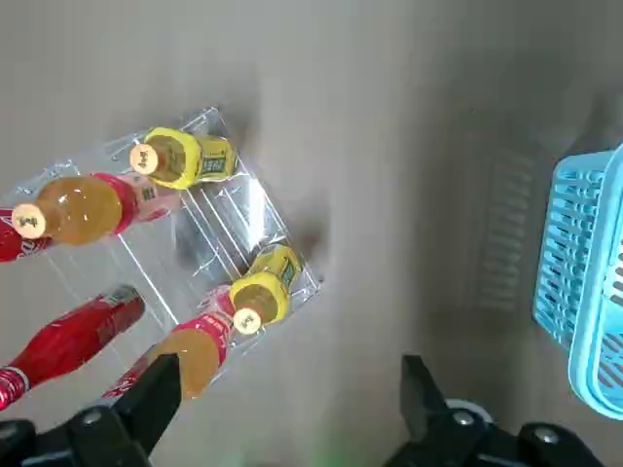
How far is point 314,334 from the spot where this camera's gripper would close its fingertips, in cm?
47.0

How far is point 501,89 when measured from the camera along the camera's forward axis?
51.4 centimetres

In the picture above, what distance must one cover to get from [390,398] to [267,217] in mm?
364

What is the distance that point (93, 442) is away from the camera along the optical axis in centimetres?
8.5

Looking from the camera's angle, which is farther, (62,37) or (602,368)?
(62,37)

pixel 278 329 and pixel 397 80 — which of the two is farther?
pixel 278 329

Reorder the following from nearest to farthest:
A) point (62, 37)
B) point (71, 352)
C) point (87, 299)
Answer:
point (71, 352) < point (62, 37) < point (87, 299)

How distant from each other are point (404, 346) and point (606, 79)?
18.55 inches

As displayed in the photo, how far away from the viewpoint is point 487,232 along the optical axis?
55.8 cm

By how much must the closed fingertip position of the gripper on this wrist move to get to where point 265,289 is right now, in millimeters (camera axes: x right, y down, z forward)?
(-45, 5, 261)

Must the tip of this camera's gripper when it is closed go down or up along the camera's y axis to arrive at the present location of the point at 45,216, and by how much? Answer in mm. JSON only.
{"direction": "up", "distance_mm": 69}

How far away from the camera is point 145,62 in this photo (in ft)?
1.784

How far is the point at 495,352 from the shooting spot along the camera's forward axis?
59.8 cm

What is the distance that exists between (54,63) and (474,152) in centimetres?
62.7

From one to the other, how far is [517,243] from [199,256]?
1.598 ft

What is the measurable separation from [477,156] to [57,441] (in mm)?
559

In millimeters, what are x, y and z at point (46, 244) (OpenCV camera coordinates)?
(-268, 6, 376)

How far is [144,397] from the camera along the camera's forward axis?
11.1 cm

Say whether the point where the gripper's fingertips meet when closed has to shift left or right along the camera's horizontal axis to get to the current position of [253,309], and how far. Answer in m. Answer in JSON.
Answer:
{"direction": "left", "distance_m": 0.052}

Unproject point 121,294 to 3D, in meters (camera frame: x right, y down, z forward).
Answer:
(-0.222, 0.064, 0.435)

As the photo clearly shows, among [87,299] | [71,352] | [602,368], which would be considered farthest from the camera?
[87,299]

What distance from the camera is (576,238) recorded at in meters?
0.457

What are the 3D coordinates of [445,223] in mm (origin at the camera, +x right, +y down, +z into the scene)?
(196, -23, 560)

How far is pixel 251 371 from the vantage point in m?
0.638

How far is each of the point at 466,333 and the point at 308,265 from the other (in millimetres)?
273

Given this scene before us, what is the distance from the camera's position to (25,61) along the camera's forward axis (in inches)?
21.90
